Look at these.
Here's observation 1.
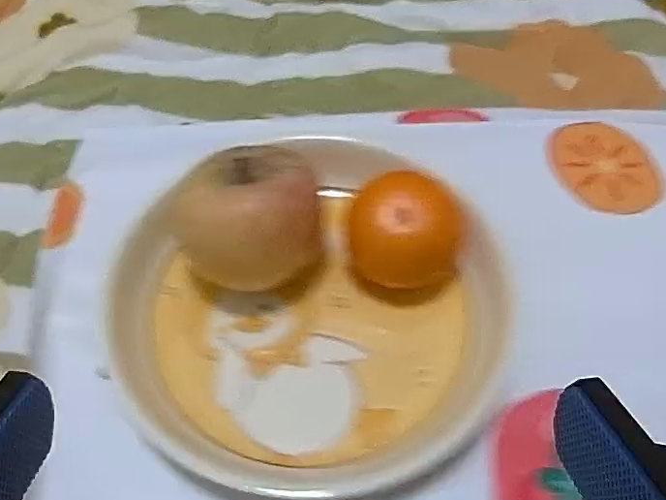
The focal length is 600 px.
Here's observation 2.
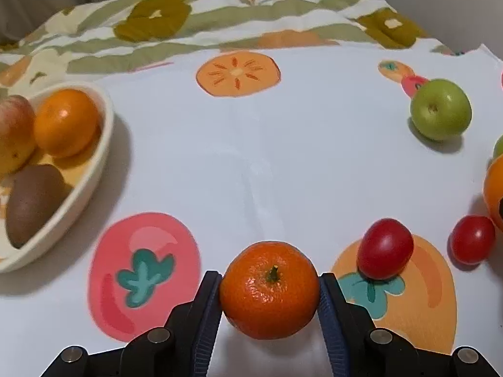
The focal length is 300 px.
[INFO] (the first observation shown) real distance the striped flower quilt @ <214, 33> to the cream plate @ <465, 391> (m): 0.644
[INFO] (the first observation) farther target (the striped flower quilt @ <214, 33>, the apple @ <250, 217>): striped flower quilt
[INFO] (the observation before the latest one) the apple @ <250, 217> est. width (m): 0.072
